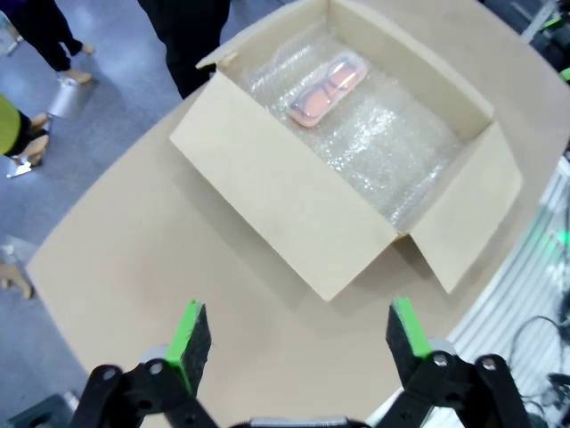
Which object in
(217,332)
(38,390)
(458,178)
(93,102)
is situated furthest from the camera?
(93,102)

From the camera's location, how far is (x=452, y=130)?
0.506 metres

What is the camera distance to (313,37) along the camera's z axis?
0.533m

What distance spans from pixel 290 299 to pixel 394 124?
332 mm

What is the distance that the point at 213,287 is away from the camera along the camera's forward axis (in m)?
0.466

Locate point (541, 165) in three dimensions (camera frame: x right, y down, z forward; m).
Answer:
(0.521, -0.109, 0.500)

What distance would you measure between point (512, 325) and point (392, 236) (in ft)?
1.572

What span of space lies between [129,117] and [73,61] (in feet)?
2.627

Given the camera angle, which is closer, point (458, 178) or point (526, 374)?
point (458, 178)

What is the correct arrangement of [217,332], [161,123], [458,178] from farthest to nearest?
[161,123]
[217,332]
[458,178]

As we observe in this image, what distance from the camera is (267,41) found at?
1.582 ft

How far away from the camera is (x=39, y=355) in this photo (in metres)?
1.276

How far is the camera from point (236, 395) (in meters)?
0.430

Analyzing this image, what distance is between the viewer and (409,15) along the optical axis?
1.915 ft

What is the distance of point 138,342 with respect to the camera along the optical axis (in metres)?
0.448

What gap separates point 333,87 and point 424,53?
165 millimetres

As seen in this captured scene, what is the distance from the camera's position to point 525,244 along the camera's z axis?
0.605 metres

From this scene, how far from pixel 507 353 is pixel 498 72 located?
62.3cm

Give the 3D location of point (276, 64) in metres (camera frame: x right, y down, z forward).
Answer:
(-0.014, -0.271, 0.524)

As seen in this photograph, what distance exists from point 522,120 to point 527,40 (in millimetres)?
1249

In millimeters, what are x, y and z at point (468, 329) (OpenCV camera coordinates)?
(381, 229, 570)

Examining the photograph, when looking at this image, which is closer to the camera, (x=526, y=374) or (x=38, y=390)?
(x=526, y=374)

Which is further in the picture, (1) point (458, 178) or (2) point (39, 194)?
(2) point (39, 194)
